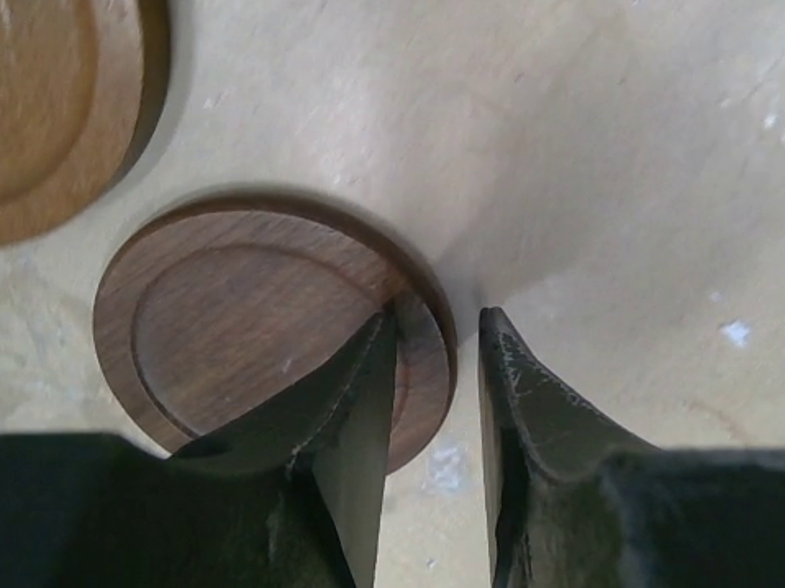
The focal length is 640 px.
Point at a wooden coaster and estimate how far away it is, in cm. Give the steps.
Location: (233, 295)
Edges: (94, 311), (454, 345)
Size in the image = √((454 − 94)² + (345 − 311)²) = 362 px
Physical size ≈ 8.8 cm
Distance = focal length × physical size / size in the image = 640 × 8.8 / 362 = 15.6 cm
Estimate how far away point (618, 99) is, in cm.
13.1
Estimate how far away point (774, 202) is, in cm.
14.0
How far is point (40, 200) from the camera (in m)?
0.14
